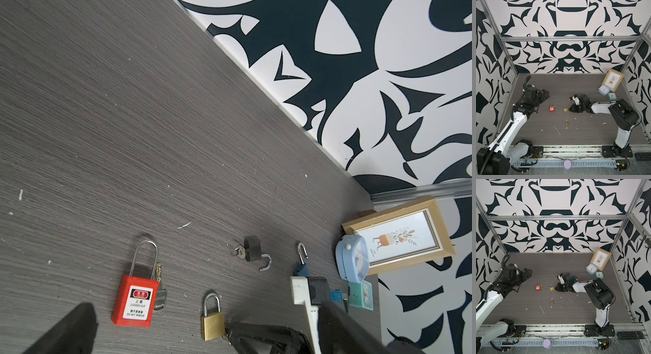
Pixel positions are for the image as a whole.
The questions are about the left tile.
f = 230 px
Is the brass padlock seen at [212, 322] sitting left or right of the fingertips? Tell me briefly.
That's right.
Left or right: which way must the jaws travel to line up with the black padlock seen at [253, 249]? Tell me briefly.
Right, judging by the image.
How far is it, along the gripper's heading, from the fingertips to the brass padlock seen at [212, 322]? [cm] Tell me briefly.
14.2 cm more.
